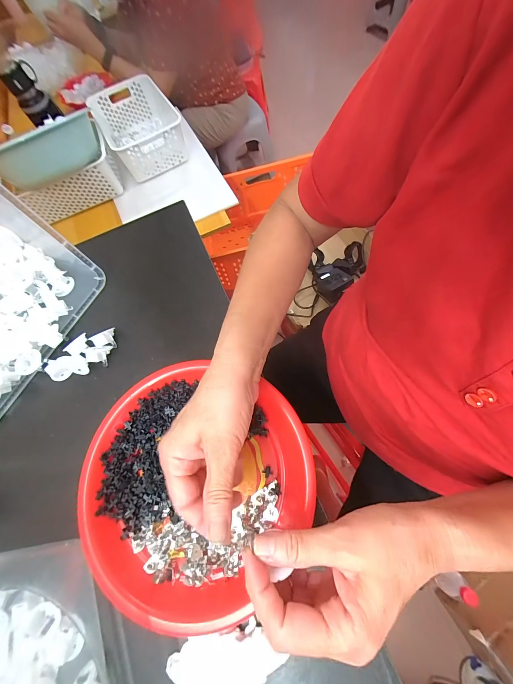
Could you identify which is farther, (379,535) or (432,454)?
(432,454)

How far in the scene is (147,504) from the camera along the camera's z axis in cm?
27.8

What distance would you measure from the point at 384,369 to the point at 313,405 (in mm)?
253

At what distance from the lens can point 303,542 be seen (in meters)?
0.18

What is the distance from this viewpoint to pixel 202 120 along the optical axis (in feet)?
3.52

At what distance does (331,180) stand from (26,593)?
1.570 ft

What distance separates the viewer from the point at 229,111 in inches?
43.15

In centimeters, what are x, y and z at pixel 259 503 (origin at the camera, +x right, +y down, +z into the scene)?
(0.3, 16.0, 27.1)

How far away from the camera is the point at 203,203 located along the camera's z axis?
787 millimetres

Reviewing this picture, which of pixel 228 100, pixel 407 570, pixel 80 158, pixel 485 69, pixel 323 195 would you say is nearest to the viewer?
pixel 485 69

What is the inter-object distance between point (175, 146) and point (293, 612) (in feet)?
3.27

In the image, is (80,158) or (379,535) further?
(80,158)

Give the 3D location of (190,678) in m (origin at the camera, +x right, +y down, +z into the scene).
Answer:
(-0.056, 0.284, 0.231)

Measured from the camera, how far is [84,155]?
71.6 cm

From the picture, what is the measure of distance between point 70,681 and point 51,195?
94.3cm

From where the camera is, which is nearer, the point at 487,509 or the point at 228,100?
the point at 487,509

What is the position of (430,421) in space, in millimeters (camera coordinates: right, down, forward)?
(177, 81, 278)

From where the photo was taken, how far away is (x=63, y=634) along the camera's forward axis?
0.24m

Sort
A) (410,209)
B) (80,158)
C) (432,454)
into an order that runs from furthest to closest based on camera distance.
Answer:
(80,158) → (432,454) → (410,209)

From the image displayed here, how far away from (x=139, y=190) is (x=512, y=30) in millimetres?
904

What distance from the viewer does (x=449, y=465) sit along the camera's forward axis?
0.29 m

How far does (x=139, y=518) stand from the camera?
0.28 m

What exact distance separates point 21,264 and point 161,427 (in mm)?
311
